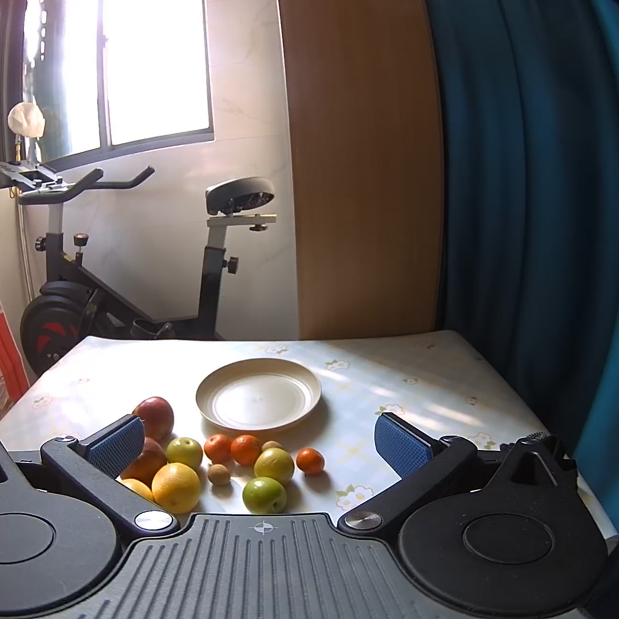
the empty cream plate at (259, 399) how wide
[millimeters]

Looks like 195 millimeters.

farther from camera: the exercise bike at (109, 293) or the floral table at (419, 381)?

The exercise bike.

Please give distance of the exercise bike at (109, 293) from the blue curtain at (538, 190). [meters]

About 1.208 meters, straight-line.

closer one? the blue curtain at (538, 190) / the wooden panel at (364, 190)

It's the blue curtain.

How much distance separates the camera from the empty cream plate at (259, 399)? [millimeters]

559 millimeters, roughly.

